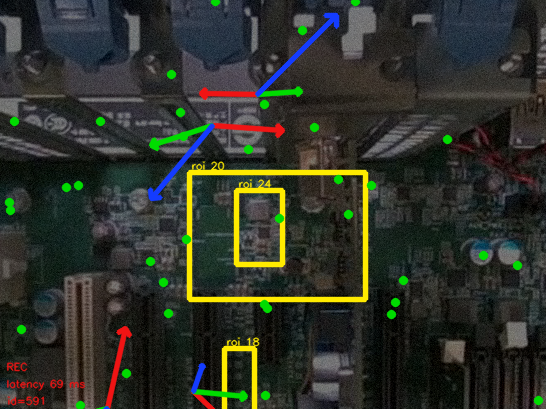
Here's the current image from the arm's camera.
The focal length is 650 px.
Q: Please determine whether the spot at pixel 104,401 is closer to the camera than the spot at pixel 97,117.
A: No.
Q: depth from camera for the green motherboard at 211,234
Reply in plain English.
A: 22.1 centimeters.
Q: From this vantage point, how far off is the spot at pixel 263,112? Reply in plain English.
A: Estimated at 13.4 centimeters.
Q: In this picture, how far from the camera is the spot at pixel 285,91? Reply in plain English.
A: It's roughly 11.4 centimeters from the lens.
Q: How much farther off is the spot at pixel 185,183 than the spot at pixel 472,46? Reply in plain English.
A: It's 12.0 centimeters deeper.
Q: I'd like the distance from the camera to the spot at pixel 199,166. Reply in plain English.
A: Maybe 22.1 centimeters.
